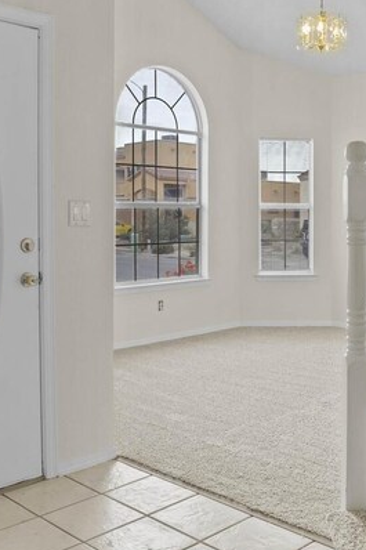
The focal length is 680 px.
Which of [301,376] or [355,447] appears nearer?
[355,447]

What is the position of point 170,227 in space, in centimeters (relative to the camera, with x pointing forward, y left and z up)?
(671, 11, 47)

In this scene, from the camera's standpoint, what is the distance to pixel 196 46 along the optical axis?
6665 millimetres

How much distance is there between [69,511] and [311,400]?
2062 mm

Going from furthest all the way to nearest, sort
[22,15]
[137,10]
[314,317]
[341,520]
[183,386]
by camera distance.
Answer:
1. [314,317]
2. [137,10]
3. [183,386]
4. [22,15]
5. [341,520]

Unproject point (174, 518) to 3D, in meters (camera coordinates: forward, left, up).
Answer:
(2.71, 0.03, -0.96)

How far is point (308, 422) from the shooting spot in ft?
12.9

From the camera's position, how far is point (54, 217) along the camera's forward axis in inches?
121

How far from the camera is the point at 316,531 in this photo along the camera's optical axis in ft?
8.33

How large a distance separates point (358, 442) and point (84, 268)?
150 cm

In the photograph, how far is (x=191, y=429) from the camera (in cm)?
384

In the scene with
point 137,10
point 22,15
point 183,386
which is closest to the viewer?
point 22,15

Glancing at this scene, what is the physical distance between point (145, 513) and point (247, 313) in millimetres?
4721

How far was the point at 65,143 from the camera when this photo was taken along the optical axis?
310 cm

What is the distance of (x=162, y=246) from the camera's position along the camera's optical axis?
261 inches

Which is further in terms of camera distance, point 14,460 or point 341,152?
point 341,152

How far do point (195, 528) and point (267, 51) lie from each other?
5581mm

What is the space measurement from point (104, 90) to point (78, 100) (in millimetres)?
160

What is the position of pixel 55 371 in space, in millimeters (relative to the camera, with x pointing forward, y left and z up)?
(3136, 573, -435)

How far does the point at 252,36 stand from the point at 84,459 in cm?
498

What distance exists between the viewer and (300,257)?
7.47m

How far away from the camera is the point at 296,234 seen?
294 inches

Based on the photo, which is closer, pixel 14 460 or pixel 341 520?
pixel 341 520
